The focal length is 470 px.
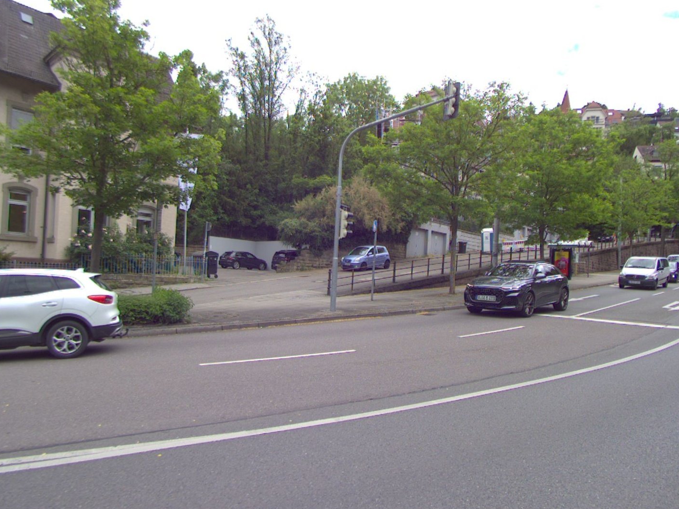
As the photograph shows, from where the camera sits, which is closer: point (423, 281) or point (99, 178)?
point (99, 178)

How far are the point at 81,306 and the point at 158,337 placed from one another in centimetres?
267

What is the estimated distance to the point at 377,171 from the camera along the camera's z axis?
65.5 ft

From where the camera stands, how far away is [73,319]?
27.4ft

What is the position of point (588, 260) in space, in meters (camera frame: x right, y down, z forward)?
(23.03, 0.56, 44.77)

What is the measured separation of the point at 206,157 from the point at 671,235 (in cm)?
6751

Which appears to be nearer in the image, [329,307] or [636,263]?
[329,307]

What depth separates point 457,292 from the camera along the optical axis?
20.4 m

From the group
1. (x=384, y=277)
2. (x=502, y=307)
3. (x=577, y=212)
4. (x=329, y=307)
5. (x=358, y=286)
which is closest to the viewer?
(x=329, y=307)

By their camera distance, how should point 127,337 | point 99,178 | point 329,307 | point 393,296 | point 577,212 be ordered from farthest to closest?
point 577,212 → point 393,296 → point 329,307 → point 99,178 → point 127,337

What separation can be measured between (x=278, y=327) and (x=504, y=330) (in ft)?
18.2

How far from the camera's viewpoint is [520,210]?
87.3 ft

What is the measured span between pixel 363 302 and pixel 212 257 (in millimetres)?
11952

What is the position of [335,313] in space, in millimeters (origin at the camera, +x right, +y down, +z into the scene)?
(-135, 1724, 14234)

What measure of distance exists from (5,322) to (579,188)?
2822 centimetres

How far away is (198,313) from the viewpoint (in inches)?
548

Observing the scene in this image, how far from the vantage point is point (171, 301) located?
40.0ft

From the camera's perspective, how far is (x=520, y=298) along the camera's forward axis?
15016 mm

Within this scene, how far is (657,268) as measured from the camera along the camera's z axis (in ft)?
94.2

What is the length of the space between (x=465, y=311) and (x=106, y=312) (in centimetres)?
1086

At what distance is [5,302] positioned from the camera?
792 centimetres

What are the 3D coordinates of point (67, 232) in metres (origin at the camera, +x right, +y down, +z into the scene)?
(-12.62, -0.98, 21.42)

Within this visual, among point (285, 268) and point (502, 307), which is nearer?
point (502, 307)
